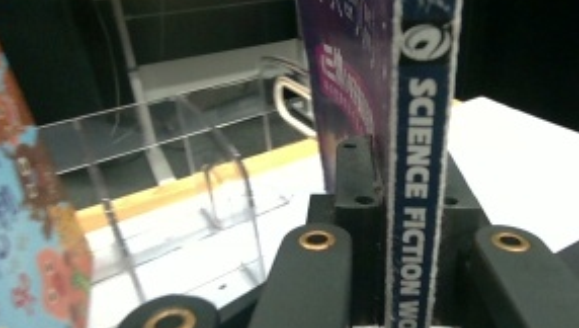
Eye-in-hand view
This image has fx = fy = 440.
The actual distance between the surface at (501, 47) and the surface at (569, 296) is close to 1.62 meters.
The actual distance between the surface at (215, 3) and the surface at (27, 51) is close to 0.71 meters.
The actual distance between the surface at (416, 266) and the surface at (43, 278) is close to 0.28 meters.
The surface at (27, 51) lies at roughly 1.54 meters from the camera.
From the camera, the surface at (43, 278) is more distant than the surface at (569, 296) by 0.23 meters.
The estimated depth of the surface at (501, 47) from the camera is 1.45 meters.
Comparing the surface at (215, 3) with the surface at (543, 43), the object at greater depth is the surface at (215, 3).
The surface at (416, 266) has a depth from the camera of 0.07 meters.
